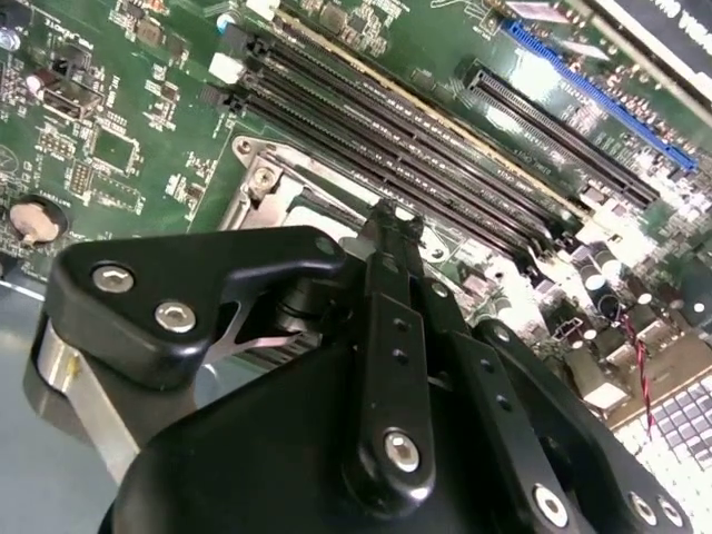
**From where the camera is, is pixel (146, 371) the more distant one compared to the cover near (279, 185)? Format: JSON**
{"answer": false}

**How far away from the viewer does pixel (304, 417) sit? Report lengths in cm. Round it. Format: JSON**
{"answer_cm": 7}

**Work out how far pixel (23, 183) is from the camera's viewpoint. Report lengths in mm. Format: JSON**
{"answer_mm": 186}

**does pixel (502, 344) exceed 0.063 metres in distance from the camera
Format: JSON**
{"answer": true}

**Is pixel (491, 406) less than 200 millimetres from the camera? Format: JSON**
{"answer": true}

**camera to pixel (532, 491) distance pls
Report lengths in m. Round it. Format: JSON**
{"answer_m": 0.06}

